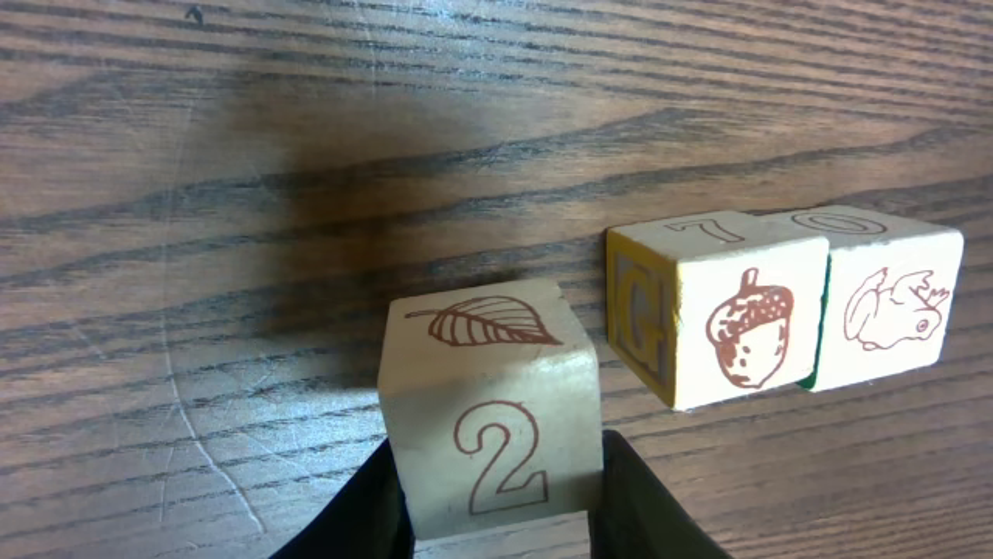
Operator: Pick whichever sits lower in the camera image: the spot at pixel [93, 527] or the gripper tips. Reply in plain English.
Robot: In the camera image, the spot at pixel [93, 527] appears lower than the gripper tips.
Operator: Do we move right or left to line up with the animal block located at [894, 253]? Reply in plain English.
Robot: right
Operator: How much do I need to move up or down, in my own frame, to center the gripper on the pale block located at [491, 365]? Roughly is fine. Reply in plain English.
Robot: I'd say 1 inch up.
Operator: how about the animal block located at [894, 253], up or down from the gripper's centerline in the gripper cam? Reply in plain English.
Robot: Shift up, then it points at the animal block located at [894, 253].
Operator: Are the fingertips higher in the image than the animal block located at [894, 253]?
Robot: No.
